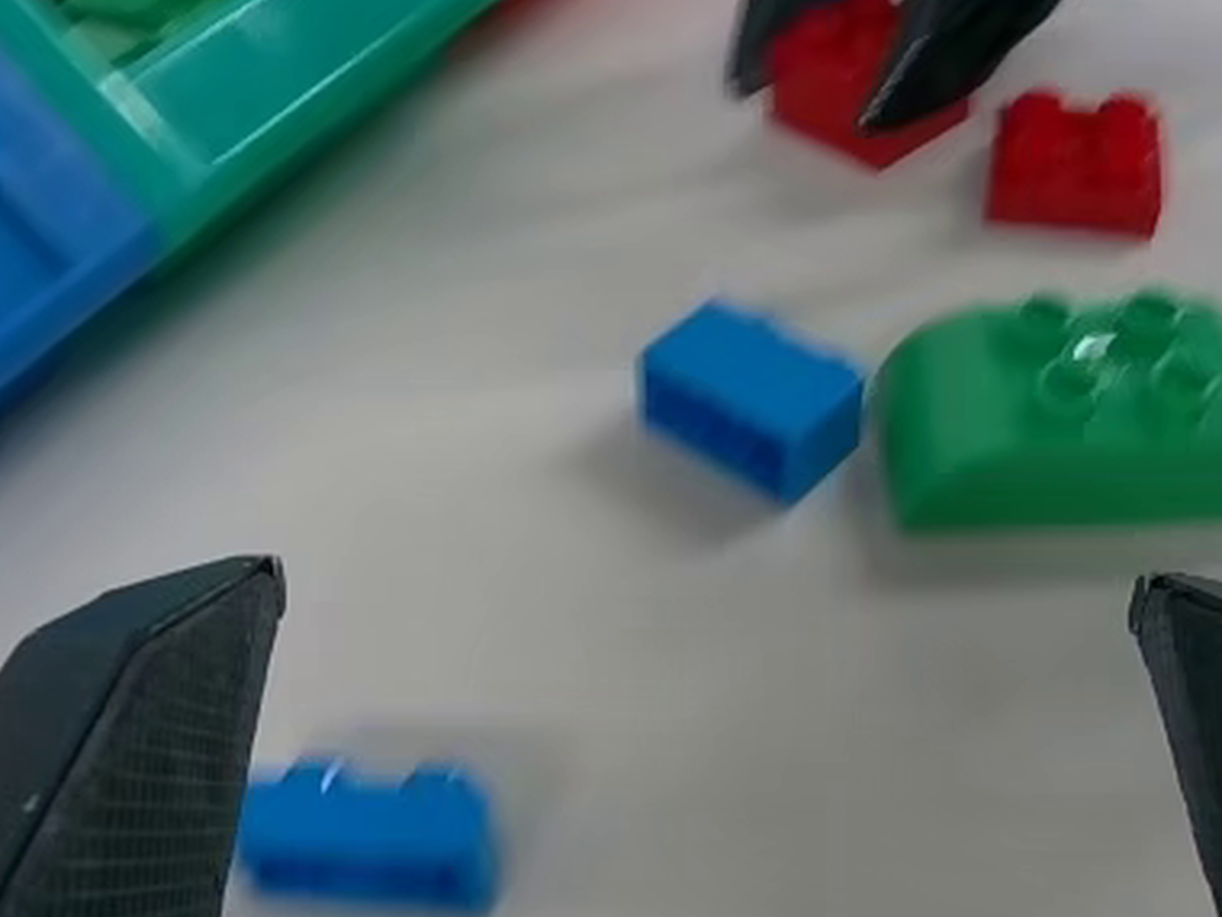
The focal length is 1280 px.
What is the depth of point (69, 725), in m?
0.068
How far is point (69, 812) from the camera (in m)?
0.064
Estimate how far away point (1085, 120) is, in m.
0.243
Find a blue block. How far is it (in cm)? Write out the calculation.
Position in the image: (766, 403)
Endpoints: (657, 342), (850, 451)
Size in pixels = √((850 − 657)² + (451 − 342)²) = 222 px
Real size ≈ 3.6 cm
Distance = focal length × real size / size in pixels = 1280 × 3.6 / 222 = 20.8 cm
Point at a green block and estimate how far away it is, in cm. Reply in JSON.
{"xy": [1040, 410], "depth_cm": 18.2}
